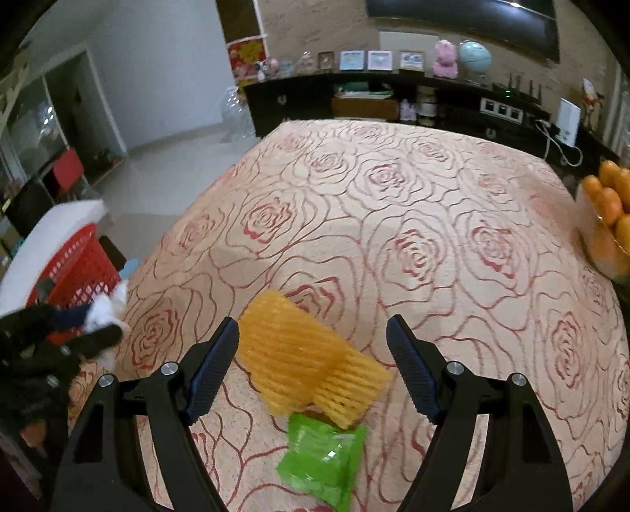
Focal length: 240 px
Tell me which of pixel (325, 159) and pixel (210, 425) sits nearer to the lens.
Pixel (210, 425).
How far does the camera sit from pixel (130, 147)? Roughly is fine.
2.49 meters.
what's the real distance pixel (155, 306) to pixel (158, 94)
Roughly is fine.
2.77 meters.
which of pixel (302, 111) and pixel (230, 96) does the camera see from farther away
Pixel (230, 96).
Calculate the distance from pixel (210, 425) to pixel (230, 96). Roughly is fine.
1.95 meters.
